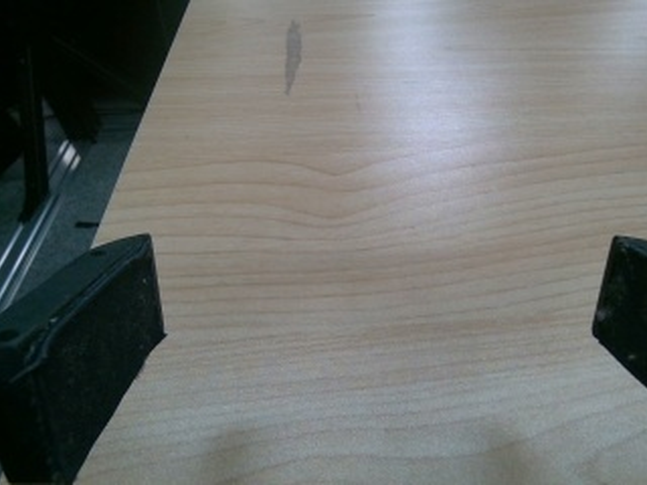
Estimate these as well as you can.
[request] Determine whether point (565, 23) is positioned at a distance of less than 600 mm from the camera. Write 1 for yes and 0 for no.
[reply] 1
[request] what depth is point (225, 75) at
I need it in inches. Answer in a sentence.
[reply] Point (225, 75) appears at a camera distance of 10.3 in.
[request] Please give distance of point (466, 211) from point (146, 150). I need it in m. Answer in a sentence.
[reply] The distance from point (466, 211) to point (146, 150) is 0.154 m.
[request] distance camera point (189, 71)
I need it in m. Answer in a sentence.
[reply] The distance between the lens and point (189, 71) is 0.265 m.
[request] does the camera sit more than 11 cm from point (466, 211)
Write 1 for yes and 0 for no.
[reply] 1
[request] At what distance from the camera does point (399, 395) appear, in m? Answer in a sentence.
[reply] From the lens, point (399, 395) is about 0.132 m away.
